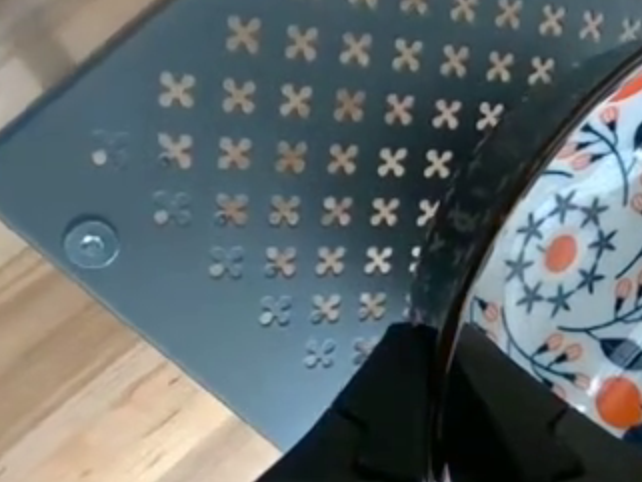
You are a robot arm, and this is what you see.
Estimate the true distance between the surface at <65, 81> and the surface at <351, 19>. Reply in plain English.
As the crow flies, the surface at <65, 81> to the surface at <351, 19> is 5.4cm.
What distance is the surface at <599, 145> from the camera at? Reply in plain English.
The surface at <599, 145> is at a depth of 13.2cm.
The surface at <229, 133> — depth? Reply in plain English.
The depth of the surface at <229, 133> is 12.7cm.
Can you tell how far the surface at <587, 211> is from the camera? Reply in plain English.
The surface at <587, 211> is at a depth of 14.1cm.
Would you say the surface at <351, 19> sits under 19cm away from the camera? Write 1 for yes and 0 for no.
1
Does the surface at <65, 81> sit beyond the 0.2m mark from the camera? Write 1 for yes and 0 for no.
0
